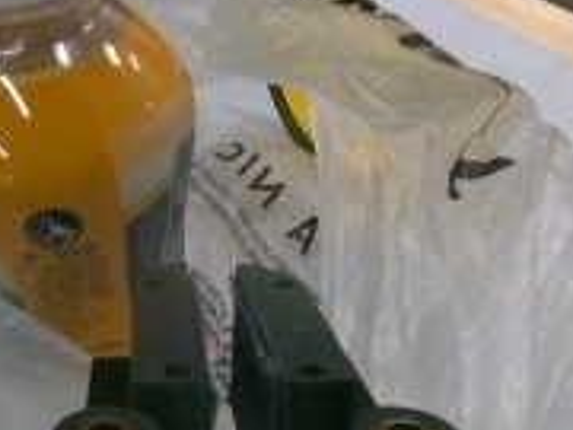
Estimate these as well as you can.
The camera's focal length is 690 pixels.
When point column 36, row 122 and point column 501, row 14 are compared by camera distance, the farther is point column 501, row 14.
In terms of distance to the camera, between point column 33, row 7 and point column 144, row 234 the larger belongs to point column 144, row 234.
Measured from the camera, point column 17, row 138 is 0.116 m away.
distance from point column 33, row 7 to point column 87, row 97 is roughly 0.018 m
